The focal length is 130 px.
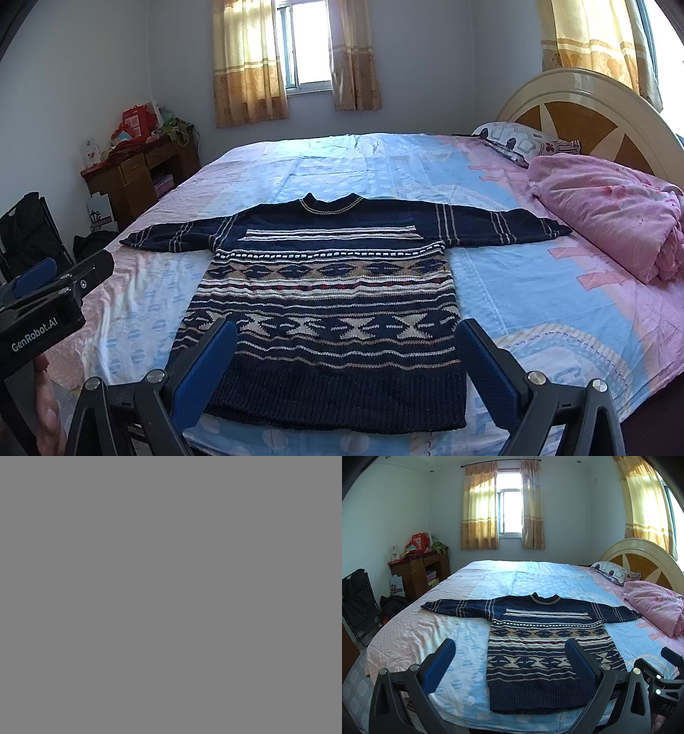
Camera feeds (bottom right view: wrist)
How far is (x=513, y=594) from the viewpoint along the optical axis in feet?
2.403

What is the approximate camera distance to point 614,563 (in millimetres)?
1064

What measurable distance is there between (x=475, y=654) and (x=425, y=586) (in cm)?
195.9

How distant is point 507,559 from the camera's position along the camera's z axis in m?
2.372

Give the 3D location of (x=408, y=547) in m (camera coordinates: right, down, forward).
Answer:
(-1.811, -0.989, 1.697)

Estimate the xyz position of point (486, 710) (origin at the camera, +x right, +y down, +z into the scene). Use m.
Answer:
(-0.049, 0.234, 0.209)

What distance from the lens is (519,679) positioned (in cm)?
27.9

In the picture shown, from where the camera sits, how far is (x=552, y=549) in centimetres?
218.8

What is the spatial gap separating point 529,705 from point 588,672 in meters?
0.234

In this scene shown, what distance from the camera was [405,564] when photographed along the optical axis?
55.66 inches

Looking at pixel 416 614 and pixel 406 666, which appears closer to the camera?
pixel 406 666

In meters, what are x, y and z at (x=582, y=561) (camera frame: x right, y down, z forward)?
(1.445, -0.796, 2.191)

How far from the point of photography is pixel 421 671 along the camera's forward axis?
6.1cm

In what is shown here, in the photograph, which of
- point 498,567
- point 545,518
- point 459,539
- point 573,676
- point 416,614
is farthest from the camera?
point 459,539

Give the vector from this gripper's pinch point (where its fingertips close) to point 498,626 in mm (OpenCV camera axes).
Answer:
(-38, 54, 346)

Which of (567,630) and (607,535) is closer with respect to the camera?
(567,630)

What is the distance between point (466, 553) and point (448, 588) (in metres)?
1.880

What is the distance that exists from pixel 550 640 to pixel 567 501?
102.65 inches

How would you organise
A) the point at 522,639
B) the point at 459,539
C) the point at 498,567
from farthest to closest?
the point at 459,539, the point at 498,567, the point at 522,639

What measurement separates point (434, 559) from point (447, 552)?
489 mm

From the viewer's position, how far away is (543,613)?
0.555m

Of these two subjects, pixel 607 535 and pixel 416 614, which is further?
pixel 607 535

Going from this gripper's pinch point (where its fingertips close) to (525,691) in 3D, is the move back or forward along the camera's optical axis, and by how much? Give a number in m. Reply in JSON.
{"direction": "forward", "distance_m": 0.117}

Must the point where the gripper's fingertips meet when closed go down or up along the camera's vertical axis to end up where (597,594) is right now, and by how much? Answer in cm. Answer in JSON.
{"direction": "up", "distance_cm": 8.6}

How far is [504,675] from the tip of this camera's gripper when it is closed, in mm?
216

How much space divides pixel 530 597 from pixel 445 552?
2369mm

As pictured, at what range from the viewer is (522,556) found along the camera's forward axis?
90.99 inches
